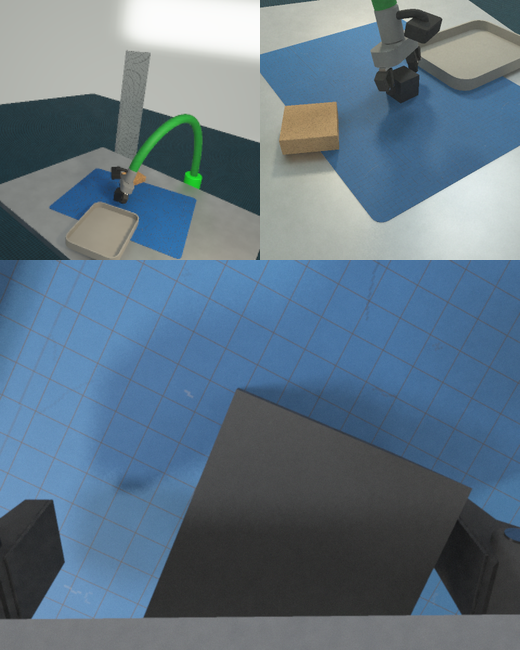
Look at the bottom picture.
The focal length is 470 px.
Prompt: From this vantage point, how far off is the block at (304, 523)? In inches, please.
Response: Maybe 3.1 in.

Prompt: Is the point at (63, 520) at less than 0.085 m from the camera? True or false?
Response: False.

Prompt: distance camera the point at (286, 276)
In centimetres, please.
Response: Around 11.5 cm.

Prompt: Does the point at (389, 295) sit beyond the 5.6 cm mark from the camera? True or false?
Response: True.

